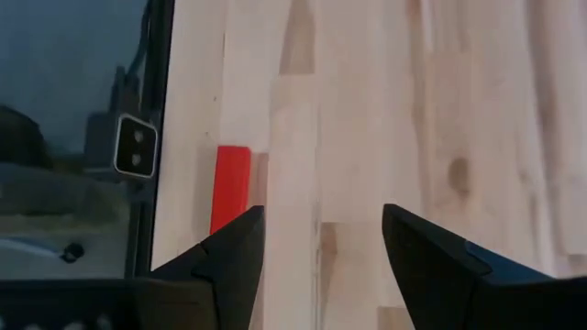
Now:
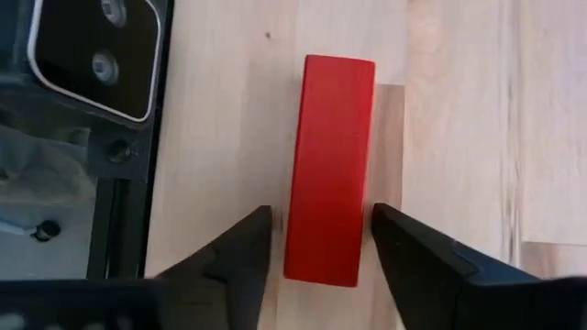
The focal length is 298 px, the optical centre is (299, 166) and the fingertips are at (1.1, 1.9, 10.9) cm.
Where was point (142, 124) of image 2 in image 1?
[150, 178]
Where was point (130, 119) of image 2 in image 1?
[145, 177]
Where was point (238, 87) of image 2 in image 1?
[192, 161]
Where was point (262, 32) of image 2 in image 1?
[204, 132]
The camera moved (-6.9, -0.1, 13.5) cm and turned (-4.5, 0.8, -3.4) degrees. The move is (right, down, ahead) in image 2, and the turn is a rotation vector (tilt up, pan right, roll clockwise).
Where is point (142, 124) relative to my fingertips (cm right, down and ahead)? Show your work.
Same point in image 1: (150, 178)
Lens distortion: small
Without the rotation = (150, 178) rotated by (4.5, -0.8, 3.4) degrees = (145, 146)
Shift in y = 146 − 124 = 22 px
Pixels from centre = 146 − 166 = -20 px
Depth = (focal length × move down − pixels from centre × move ahead) / shift = (298 × (-0.1) − (-20) × 13.5) / 22 = (-29.8 − (-270)) / 22 = 240.2 / 22 = 10.9 cm
Right of the camera = (x − centre x) × depth / focal length = (142 − 299) × 10.9 / 298 = -5.7 cm
Down from the camera = (y − centre y) × depth / focal length = (124 − 166) × 10.9 / 298 = -1.5 cm
From the fingertips = (right, down, depth) − fingertips = (-5.7, -1.5, 10.9) − (1.1, 1.9, 10.9) = (-6.8, -3.4, 0.0) cm
Would closing now pinch that exact spot? no
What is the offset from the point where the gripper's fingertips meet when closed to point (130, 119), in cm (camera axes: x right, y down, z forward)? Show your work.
Same point in image 1: (145, 177)
Lens distortion: small, but there's too little parallax to triangulate reliably
Estimated depth ≈ 9.7 cm
Right of the camera = (x − centre x) × depth / focal length = (130 − 299) × 9.7 / 298 = -5.5 cm
Down from the camera = (y − centre y) × depth / focal length = (119 − 166) × 9.7 / 298 = -1.5 cm
From the fingertips = (right, down, depth) − fingertips = (-5.5, -1.5, 9.7) − (1.1, 1.9, 10.9) = (-6.6, -3.4, -1.2) cm
Would closing now pinch that exact spot? no
